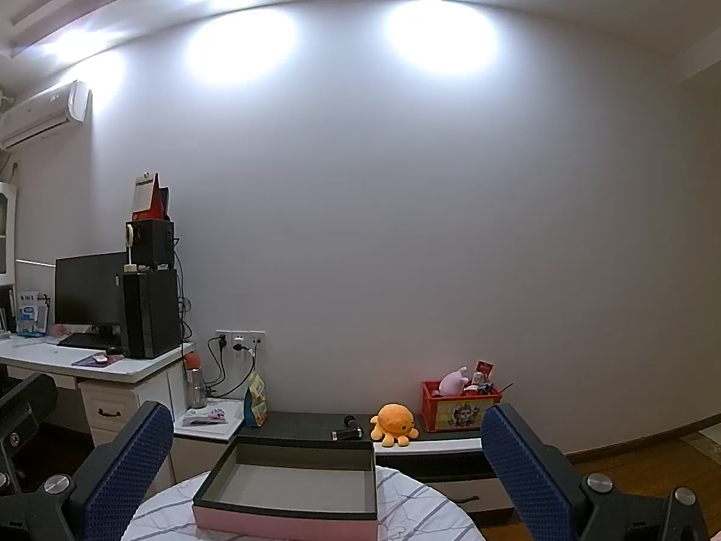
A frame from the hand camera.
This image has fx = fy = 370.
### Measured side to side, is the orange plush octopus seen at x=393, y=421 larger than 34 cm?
Nope.

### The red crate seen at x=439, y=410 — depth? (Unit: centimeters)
The camera is 141.2 cm from the red crate seen at x=439, y=410.

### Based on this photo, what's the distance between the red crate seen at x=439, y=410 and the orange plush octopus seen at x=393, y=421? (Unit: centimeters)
The distance is about 21.6 cm.

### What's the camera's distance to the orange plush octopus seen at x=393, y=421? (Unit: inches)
Approximately 53.2 in.

